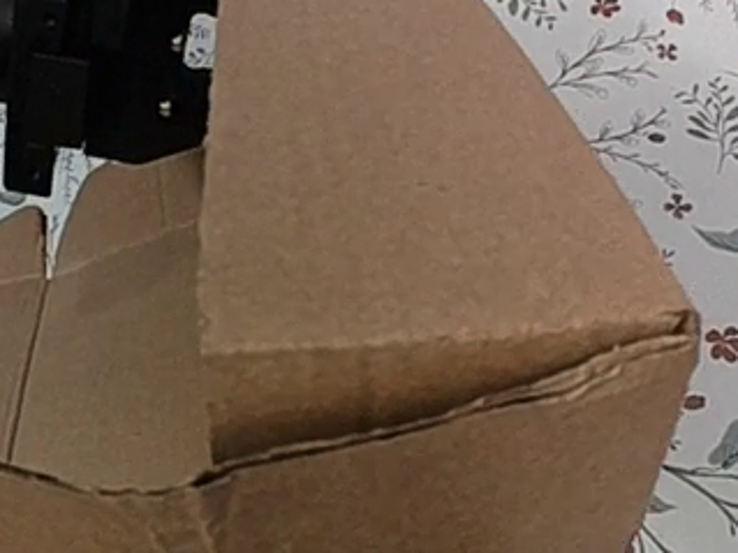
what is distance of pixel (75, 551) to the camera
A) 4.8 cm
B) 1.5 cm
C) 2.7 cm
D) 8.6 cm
D
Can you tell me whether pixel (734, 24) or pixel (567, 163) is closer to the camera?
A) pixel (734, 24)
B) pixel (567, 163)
B
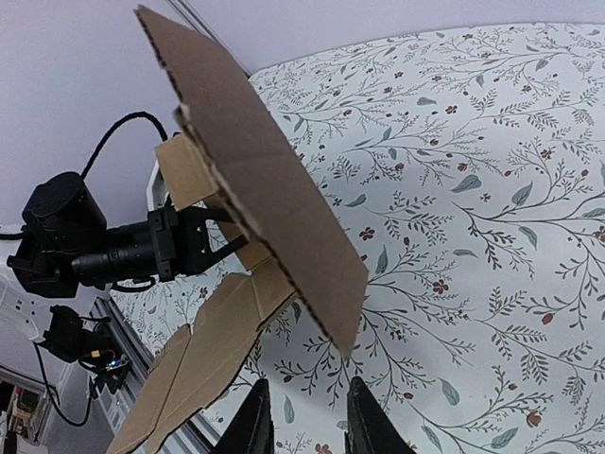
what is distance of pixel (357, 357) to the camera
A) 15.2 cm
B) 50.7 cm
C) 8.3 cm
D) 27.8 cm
D
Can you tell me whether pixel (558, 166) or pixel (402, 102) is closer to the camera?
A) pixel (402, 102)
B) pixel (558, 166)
B
